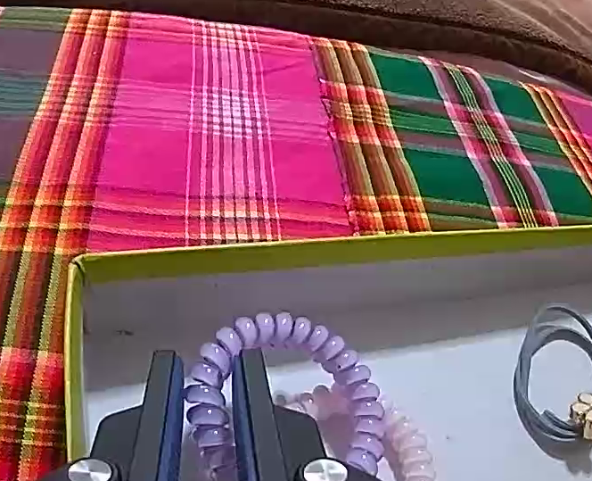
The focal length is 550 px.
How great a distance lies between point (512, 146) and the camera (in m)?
0.268

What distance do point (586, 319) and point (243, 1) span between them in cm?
44.9

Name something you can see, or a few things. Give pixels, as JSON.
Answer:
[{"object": "purple spiral hair tie", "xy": [289, 325]}]

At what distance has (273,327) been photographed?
0.137m

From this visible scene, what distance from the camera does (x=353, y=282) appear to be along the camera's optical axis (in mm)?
160

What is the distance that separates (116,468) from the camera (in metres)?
0.078

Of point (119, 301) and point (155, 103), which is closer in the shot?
point (119, 301)

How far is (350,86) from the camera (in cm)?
26.0

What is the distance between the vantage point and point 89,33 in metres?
0.236

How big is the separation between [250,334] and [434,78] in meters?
0.210

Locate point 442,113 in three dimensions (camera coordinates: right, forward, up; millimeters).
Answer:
(77, 270, 64)

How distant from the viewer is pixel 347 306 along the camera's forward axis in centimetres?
16.4

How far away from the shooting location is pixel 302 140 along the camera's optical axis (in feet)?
0.740

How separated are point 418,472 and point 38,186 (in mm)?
152

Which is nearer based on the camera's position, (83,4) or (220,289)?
(220,289)

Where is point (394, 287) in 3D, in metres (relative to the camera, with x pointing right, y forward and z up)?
(0.031, 0.167, -0.015)

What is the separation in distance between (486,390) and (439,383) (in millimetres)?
18

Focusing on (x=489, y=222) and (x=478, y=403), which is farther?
(x=489, y=222)
